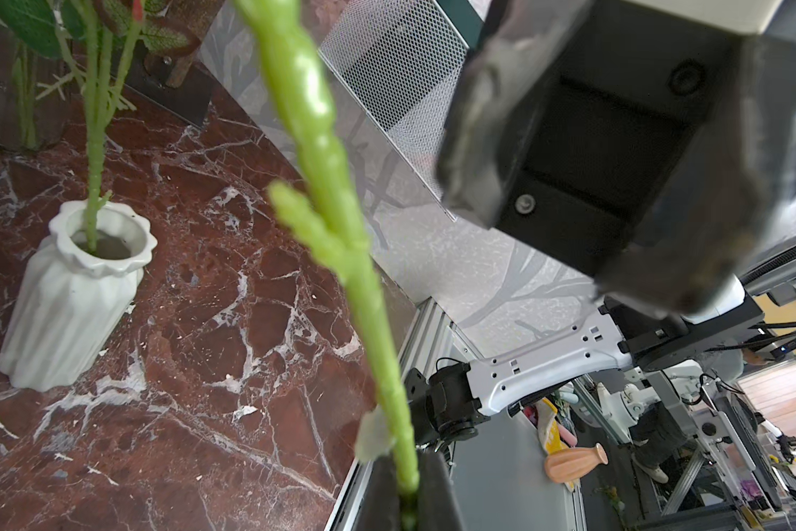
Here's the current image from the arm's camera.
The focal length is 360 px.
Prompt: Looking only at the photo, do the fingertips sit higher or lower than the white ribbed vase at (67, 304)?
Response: The fingertips are lower in the photo.

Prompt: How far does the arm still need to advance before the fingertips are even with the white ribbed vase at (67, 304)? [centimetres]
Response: About 13.0 centimetres along the axis.

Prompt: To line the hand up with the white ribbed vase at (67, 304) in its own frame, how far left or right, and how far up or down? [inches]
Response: Shift 8.6 inches left and 1.3 inches down.

